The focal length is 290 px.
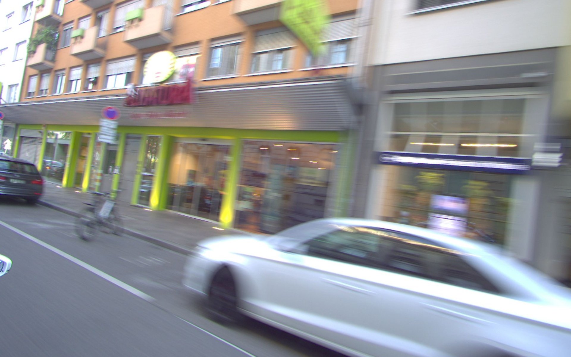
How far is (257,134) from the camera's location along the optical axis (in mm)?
9288

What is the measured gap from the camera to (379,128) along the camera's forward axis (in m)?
7.33

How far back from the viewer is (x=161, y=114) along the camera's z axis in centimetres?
1052

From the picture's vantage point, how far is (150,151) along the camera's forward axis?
1267 cm

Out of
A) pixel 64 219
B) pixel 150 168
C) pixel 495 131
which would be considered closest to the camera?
pixel 495 131

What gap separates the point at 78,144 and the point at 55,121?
1620 millimetres

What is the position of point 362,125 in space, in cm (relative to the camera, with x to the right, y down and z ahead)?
(196, -153, 757)

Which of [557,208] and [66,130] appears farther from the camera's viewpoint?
[66,130]

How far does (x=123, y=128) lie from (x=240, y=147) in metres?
7.02

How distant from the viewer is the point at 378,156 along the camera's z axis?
24.3 feet

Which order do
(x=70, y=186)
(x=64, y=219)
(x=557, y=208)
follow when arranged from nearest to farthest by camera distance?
(x=557, y=208) → (x=64, y=219) → (x=70, y=186)

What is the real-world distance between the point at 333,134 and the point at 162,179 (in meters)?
7.32

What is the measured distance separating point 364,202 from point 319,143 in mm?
2024

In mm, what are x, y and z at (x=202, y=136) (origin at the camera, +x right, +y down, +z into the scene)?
(-3077, -1728, 10656)

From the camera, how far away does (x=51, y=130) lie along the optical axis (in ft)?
56.4

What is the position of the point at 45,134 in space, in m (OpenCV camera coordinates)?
(-14.50, -2.98, 17.63)

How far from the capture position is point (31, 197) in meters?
9.20

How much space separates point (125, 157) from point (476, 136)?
13.3 meters

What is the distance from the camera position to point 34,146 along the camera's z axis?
67.0 feet

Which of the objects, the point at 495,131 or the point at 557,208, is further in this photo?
the point at 495,131

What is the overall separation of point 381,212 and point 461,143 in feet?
8.95

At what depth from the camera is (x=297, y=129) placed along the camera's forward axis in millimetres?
8294

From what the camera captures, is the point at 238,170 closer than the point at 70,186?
Yes
